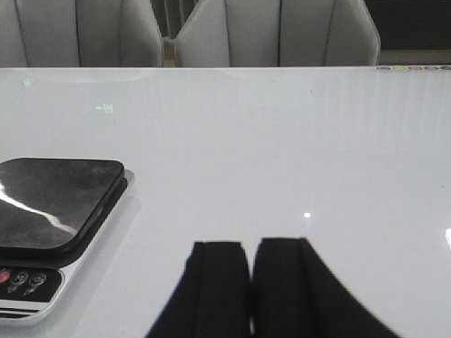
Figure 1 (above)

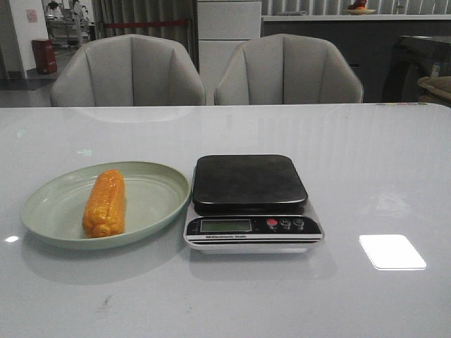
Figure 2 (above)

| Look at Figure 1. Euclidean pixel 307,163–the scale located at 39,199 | 29.1 centimetres. |
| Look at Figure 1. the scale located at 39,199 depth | 41.5 centimetres. |
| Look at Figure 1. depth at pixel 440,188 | 46.8 centimetres. |
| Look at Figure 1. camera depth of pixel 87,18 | 118.3 centimetres. |
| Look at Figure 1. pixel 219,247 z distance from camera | 11.9 centimetres. |
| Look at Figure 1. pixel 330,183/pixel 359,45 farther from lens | Pixel 359,45. |
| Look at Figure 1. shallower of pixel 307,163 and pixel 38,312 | Pixel 38,312. |
